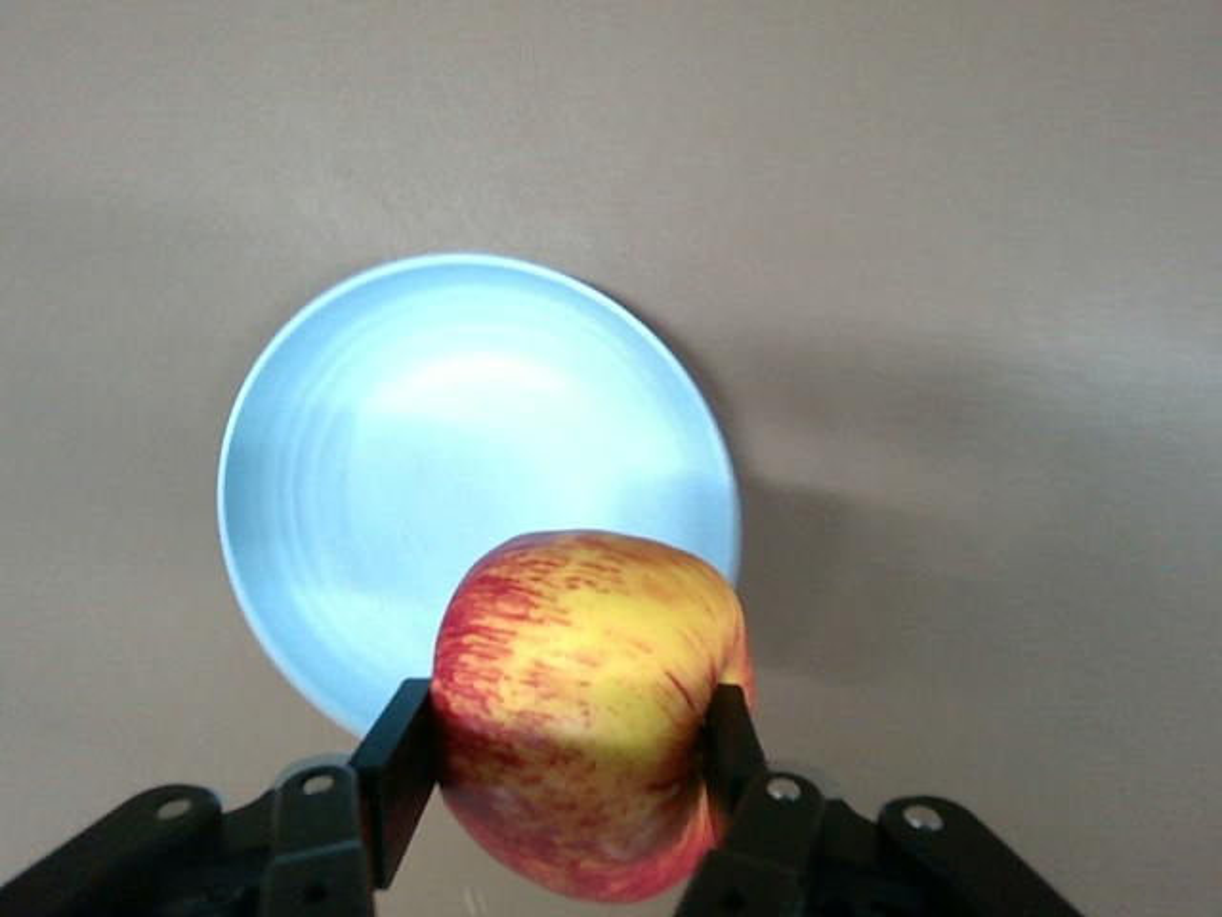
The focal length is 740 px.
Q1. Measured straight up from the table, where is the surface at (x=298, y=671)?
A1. 0.02 m

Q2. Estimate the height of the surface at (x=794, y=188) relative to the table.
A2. 0.00 m

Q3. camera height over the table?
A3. 0.29 m

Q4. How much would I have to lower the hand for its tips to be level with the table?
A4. 0.14 m

